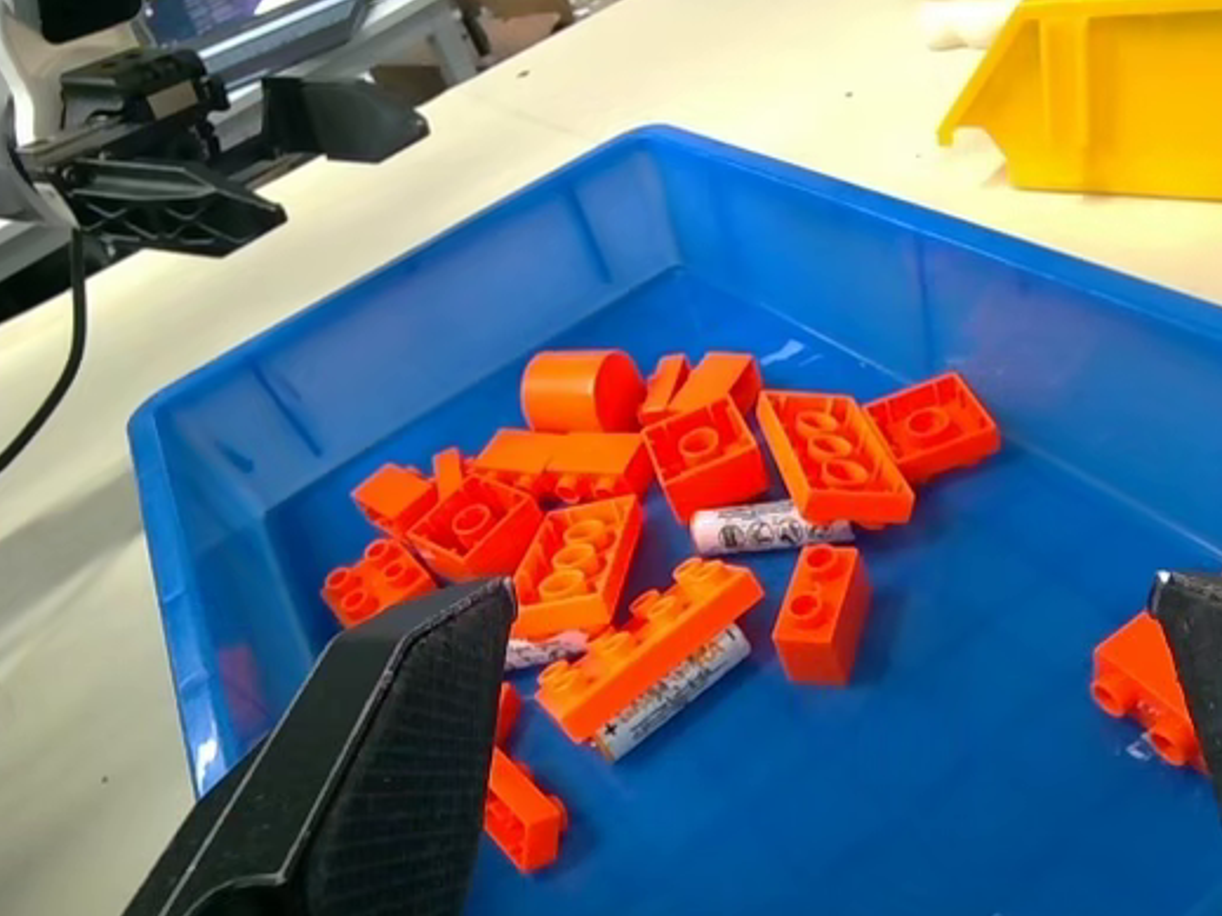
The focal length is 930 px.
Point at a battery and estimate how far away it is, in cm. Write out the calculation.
Location: (728, 648)
Edge pixels: (601, 752), (743, 636)
Size in the image = sqrt((743 - 601)^2 + (752 - 636)^2) = 183 px
Actual size: about 4.5 cm
Depth = focal length * actual size / size in the image = 930 * 4.5 / 183 = 22.9 cm
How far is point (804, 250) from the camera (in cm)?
30.6
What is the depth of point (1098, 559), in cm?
22.6
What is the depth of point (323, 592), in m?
0.295
